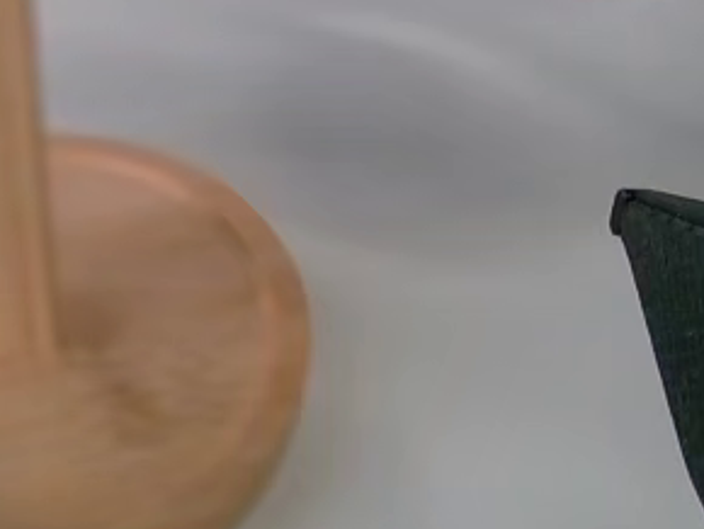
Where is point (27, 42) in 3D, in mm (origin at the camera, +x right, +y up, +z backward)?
(-55, 37, -154)

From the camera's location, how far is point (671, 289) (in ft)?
0.32

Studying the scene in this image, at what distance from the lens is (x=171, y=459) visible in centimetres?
19.4

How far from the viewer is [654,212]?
0.10 meters

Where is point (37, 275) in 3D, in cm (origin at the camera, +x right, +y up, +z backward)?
(-6.3, -0.2, -18.7)

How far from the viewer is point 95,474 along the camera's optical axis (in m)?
0.19

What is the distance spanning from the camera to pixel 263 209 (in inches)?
10.06

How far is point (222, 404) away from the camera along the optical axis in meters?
0.20

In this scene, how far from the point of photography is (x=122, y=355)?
8.26 inches

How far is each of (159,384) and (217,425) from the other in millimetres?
17

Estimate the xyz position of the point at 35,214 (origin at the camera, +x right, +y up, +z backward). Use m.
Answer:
(-0.060, 0.009, -0.176)

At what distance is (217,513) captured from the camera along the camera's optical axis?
18.7 cm

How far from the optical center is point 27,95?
0.526 feet
